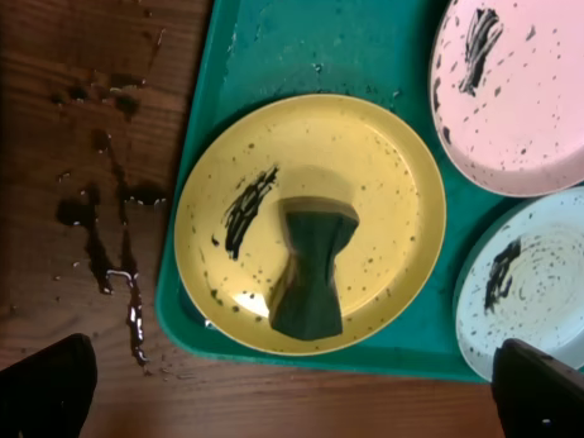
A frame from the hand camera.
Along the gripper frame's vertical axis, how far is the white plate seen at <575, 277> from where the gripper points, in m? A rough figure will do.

Down by 0.14m

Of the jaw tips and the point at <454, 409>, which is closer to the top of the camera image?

The jaw tips

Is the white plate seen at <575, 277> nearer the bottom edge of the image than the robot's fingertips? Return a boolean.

False

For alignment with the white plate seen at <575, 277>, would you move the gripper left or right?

Right

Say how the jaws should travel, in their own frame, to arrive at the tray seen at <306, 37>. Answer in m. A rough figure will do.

Right by 0.01m, up by 0.06m and forward by 0.20m

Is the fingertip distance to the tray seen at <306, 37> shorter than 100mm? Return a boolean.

False

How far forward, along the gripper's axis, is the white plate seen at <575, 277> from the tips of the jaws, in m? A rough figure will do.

About 0.23m

